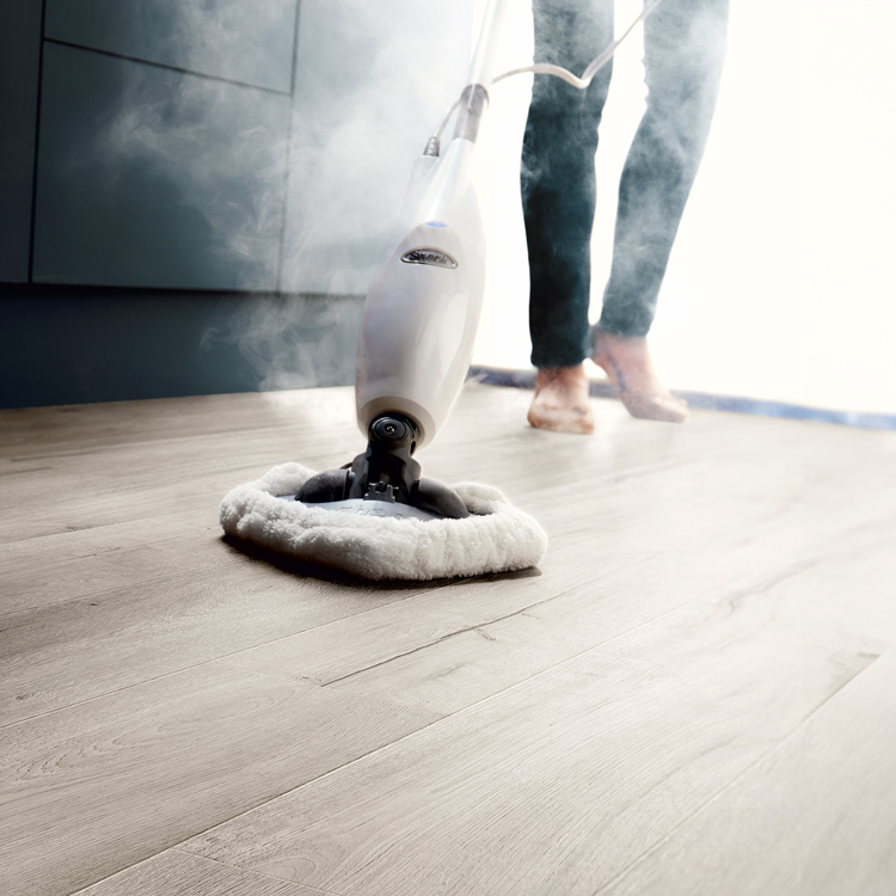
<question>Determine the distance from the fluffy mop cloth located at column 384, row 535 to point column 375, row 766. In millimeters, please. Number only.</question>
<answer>376</answer>
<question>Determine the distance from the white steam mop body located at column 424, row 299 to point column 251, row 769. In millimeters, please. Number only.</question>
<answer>587</answer>
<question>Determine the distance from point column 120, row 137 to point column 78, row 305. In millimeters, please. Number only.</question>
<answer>245</answer>
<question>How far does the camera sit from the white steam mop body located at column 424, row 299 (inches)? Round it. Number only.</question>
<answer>67</answer>
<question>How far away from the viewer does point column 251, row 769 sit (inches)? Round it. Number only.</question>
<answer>51</answer>
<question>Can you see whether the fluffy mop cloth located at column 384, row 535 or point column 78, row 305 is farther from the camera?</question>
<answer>point column 78, row 305</answer>
